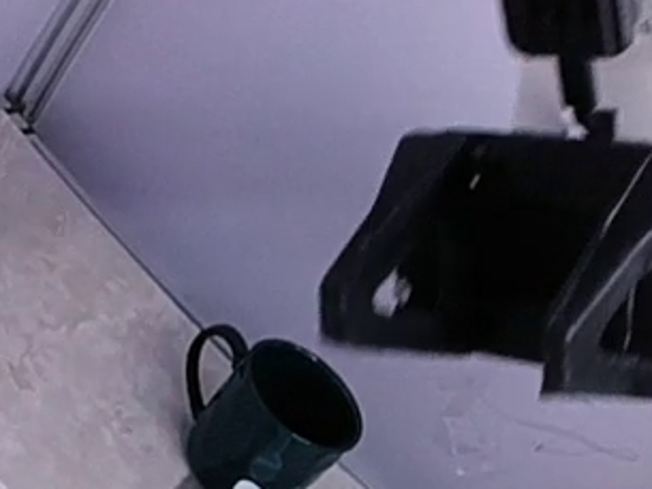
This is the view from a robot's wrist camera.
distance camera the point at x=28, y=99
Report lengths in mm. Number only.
692
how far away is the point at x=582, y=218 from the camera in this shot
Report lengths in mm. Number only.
192
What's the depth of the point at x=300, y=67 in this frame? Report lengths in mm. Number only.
610
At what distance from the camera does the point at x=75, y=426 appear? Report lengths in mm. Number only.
441
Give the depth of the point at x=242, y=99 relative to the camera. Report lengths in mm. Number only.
634
